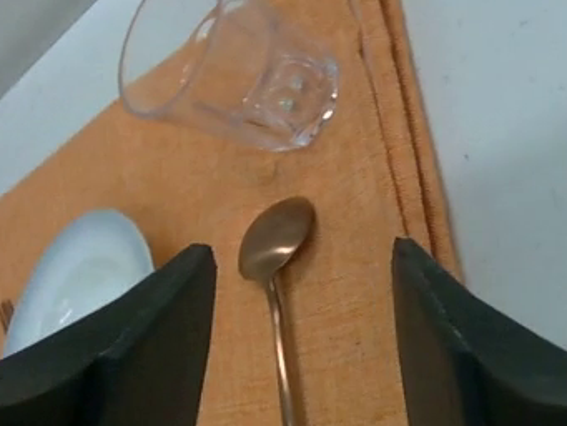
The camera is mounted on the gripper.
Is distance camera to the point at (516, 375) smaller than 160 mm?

Yes

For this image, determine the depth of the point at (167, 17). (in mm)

323 mm

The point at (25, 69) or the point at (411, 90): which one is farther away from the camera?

The point at (25, 69)

